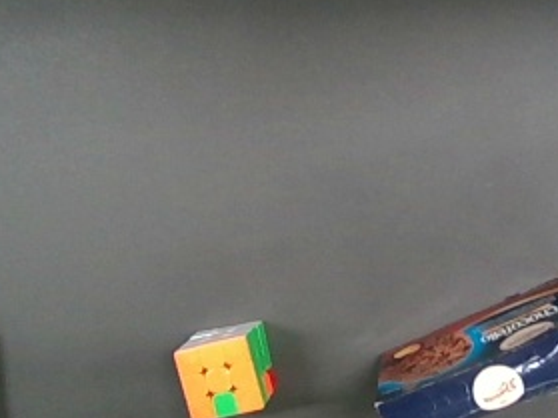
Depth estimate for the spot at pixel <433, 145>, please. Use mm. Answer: 607 millimetres.
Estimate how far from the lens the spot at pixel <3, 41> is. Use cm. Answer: 64.8 centimetres.
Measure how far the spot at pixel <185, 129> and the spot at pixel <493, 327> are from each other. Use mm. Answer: 279 millimetres.
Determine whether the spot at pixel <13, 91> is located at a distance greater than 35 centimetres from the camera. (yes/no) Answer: Yes.
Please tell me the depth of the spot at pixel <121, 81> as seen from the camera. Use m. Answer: 0.636 metres.
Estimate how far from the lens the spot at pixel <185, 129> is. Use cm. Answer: 63.1 centimetres.
